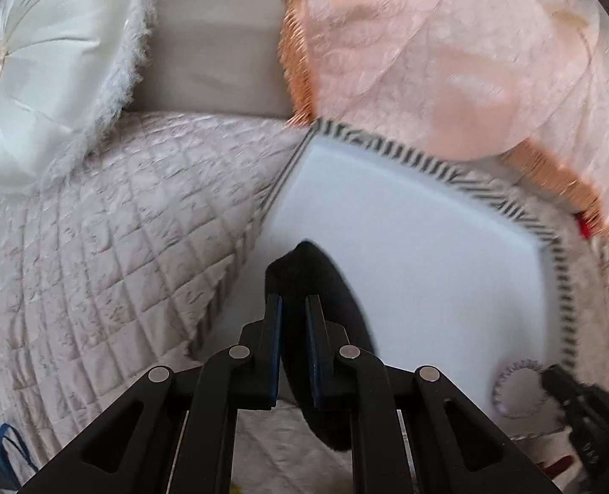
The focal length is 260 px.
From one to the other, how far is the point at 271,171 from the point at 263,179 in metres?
0.014

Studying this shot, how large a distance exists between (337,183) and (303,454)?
8.34 inches

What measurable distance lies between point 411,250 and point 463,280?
2.27 inches

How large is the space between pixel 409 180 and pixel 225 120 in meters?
0.233

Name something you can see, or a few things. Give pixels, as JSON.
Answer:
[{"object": "bracelet", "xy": [519, 387]}, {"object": "soft black pouch", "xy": [320, 269]}]

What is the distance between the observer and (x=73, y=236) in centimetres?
17.0

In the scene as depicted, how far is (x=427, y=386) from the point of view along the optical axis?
64 mm

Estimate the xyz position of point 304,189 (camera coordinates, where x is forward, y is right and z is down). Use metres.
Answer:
(0.215, 0.001, -0.048)

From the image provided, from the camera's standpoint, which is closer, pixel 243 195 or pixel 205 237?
pixel 205 237

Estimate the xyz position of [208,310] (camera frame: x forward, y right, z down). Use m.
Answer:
(0.164, -0.064, 0.043)

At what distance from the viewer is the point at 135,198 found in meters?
0.202

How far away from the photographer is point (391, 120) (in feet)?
0.857

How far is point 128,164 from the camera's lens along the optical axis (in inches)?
8.70

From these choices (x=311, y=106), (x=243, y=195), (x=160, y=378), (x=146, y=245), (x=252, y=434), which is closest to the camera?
(x=160, y=378)

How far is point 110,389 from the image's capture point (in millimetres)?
121

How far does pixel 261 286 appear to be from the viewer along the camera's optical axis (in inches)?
6.72

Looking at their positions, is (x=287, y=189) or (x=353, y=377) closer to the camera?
(x=353, y=377)

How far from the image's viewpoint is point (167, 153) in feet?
0.780
